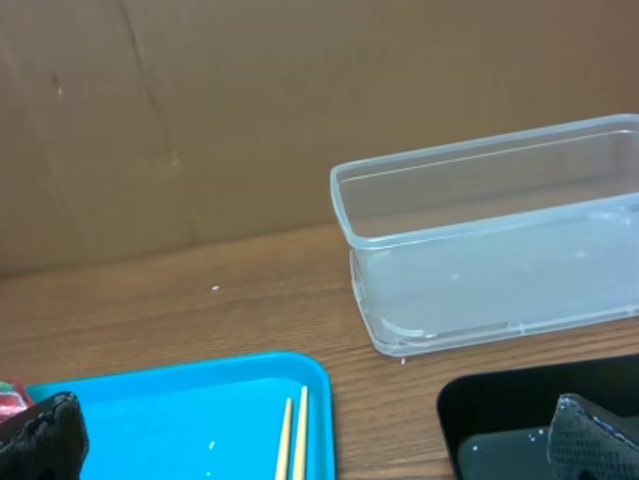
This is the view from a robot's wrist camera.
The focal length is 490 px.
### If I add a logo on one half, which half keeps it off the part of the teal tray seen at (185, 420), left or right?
right

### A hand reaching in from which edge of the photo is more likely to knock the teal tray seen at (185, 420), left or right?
left

